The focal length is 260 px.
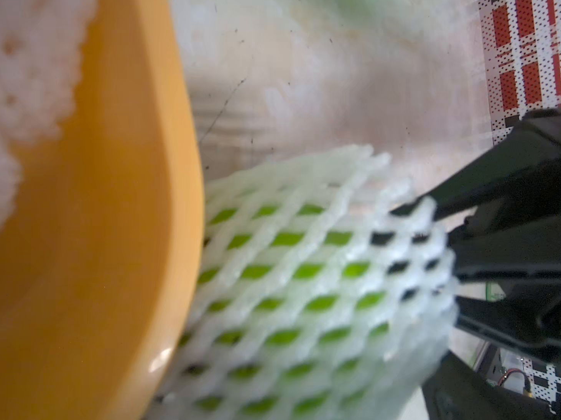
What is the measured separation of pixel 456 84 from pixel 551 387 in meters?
0.577

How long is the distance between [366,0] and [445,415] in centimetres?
25.4

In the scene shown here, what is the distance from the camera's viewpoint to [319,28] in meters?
0.164

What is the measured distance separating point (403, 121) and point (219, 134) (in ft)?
0.628

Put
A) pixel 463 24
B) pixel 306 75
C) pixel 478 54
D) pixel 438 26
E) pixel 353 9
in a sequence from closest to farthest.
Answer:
pixel 306 75
pixel 353 9
pixel 438 26
pixel 463 24
pixel 478 54

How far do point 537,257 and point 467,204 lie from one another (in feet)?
0.099

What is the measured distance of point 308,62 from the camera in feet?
0.511

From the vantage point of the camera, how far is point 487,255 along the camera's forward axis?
76 mm

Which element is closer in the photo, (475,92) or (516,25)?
(475,92)

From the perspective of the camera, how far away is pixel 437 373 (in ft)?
0.259

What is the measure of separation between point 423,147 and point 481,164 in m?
0.184

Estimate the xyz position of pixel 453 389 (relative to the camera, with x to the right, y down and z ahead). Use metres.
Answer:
(0.051, 0.050, 0.074)

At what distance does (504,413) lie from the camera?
6.1 centimetres

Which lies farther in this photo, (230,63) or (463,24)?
(463,24)

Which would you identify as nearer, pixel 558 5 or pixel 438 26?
pixel 438 26

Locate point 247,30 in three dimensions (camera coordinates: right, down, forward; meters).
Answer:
(-0.016, -0.084, 0.129)

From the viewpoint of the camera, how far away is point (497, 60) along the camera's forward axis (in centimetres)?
48.3

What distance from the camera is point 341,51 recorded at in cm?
17.8

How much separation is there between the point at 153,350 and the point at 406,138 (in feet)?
0.839

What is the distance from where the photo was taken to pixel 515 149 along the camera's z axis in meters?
0.098

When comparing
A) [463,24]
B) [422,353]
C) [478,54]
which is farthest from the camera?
[478,54]

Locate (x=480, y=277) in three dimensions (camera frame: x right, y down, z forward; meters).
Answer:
(0.063, 0.020, 0.078)

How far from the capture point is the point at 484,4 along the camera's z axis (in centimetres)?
48.5
